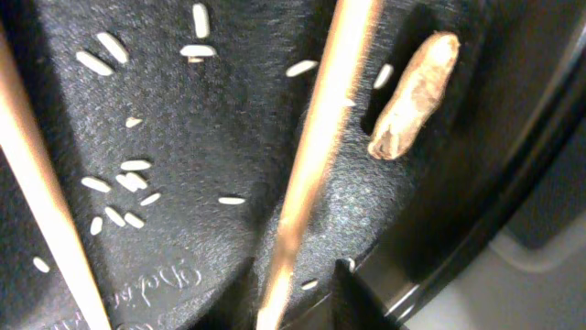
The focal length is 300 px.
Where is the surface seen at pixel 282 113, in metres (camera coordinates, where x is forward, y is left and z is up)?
(0.077, 0.002, 0.013)

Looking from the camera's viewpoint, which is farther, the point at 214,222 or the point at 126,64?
the point at 214,222

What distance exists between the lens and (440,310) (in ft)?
0.318

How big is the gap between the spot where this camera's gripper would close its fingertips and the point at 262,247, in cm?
1.5

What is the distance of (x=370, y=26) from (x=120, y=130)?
6.6cm

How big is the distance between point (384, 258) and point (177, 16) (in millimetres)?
97

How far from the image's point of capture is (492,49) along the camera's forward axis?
0.070 metres

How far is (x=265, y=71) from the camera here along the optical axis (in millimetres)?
71

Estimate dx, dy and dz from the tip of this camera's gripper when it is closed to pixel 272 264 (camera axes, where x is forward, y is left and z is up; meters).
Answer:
(0.008, 0.006, 0.000)

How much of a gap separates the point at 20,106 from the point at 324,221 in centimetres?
8.5

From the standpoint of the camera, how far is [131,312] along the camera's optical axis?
0.117m

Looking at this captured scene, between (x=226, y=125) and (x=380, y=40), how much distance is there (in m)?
0.043

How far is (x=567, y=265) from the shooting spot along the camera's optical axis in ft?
0.221

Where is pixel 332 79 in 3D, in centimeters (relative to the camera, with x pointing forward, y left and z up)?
(7.1, -1.0, 2.0)

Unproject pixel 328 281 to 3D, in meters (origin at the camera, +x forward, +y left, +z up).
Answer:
(0.116, -0.015, -0.046)

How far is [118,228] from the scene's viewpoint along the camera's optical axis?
3.67 inches

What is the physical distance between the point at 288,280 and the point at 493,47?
0.092 m

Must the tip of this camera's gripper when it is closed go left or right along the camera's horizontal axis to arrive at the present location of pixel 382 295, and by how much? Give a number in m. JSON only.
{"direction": "right", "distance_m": 0.033}

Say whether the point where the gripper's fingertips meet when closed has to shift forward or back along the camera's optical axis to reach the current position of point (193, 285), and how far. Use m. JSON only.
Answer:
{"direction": "forward", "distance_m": 0.018}

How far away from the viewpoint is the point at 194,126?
7.7 centimetres

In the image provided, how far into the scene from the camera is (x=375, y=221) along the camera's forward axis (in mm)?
100

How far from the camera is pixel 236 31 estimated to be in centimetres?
6.5

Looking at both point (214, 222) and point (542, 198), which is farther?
point (214, 222)

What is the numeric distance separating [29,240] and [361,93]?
0.106m
